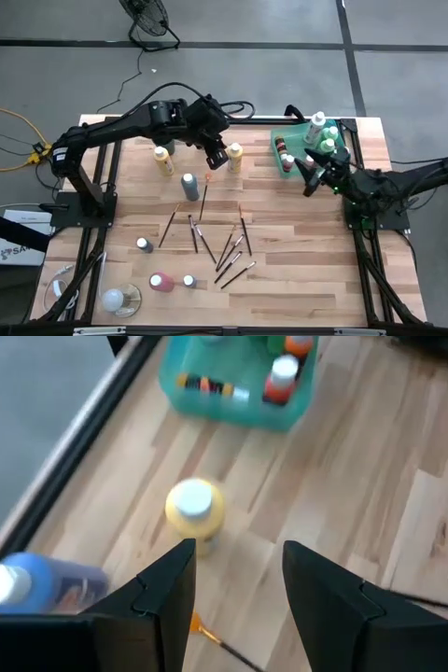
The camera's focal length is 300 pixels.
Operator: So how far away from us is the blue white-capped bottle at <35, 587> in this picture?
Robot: 22.5 cm
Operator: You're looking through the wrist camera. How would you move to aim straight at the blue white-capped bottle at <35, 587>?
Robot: 14.4 cm to the left, 7.8 cm down
